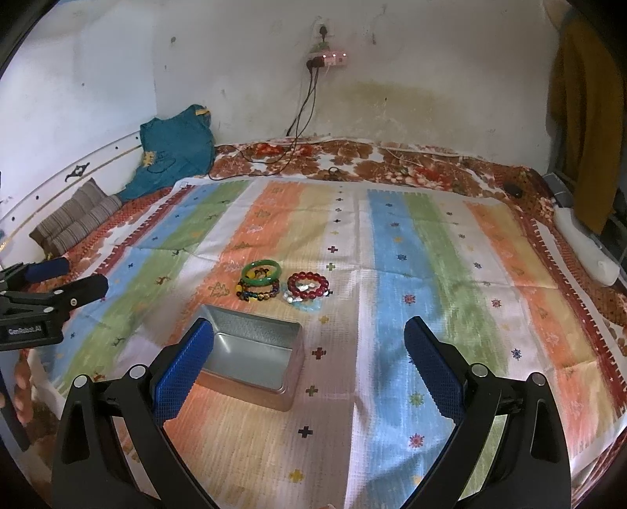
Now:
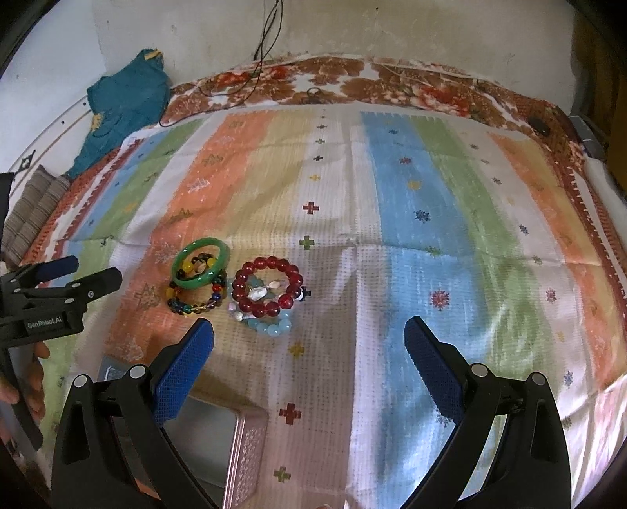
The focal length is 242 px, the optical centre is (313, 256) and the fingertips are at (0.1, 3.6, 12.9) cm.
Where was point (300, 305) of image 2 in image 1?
[325, 298]
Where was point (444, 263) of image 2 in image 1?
[413, 281]
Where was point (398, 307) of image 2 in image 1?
[383, 301]
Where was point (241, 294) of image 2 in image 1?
[293, 288]
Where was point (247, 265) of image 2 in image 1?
[295, 275]
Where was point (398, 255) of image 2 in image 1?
[383, 275]
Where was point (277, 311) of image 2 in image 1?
[314, 296]
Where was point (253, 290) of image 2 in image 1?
[300, 286]
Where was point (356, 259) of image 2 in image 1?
[359, 276]
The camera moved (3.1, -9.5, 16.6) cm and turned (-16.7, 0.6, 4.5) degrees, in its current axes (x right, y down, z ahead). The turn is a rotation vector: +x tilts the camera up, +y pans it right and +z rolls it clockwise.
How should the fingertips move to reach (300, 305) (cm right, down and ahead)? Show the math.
Match in image 1: (325, 298)
Lens distortion: small
Corrected for the turn = (325, 298) rotated by (16.7, -0.6, -4.5) degrees = (323, 226)
Disparity in y = 226 - 305 = -79 px
Pixels from centre = 226 - 256 = -30 px
Depth = (focal length * move down - pixels from centre * move ahead) / disparity = (242 * (-9.5) - (-30) * 16.6) / (-79) = (-2299 - (-498)) / (-79) = -1801 / (-79) = 22.8 cm
Right of the camera = (x - centre x) * depth / focal length = (300 - 313) * 22.8 / 242 = -1.2 cm
Down from the camera = (y - centre y) * depth / focal length = (305 - 256) * 22.8 / 242 = 4.6 cm
Offset = (right, down, depth) - fingertips = (-1.2, 4.6, 22.8) - (0.1, 3.6, 12.9) = (-1.3, 1.0, 9.9) cm
Is that point where the fingertips would close? no
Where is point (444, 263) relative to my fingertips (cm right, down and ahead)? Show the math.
Match in image 1: (413, 281)
Lens distortion: large, but it mostly cancels out here
Corrected for the turn = (413, 281) rotated by (16.7, -0.6, -4.5) degrees = (411, 202)
Disparity in y = 202 - 263 = -61 px
Pixels from centre = 202 - 256 = -54 px
Depth = (focal length * move down - pixels from centre * move ahead) / disparity = (242 * (-9.5) - (-54) * 16.6) / (-61) = (-2299 - (-896.4)) / (-61) = -1402.6 / (-61) = 23.0 cm
Right of the camera: about 14.1 cm
Down from the camera: about 0.8 cm
Offset = (right, down, depth) - fingertips = (14.1, 0.8, 23.0) - (0.1, 3.6, 12.9) = (14.0, -2.8, 10.1) cm
Is that point where the fingertips would close? no
